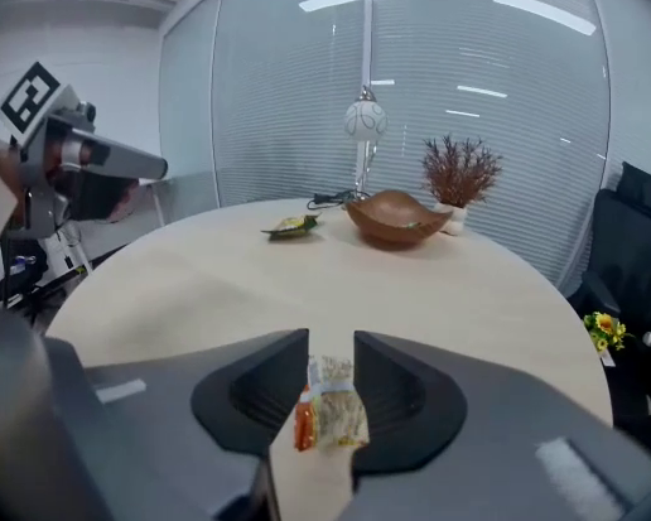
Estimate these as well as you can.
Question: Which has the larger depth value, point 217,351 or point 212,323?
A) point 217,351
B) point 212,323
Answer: B

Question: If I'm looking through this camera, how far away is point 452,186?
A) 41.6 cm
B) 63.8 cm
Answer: A

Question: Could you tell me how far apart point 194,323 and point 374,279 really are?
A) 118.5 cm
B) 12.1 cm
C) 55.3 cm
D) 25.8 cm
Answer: D

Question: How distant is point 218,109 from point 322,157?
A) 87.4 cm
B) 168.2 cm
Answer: A

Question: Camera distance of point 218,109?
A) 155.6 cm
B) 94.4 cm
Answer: B

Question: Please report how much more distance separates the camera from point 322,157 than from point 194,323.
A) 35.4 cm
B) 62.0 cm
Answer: B

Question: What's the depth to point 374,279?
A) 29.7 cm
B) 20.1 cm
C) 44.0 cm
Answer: A

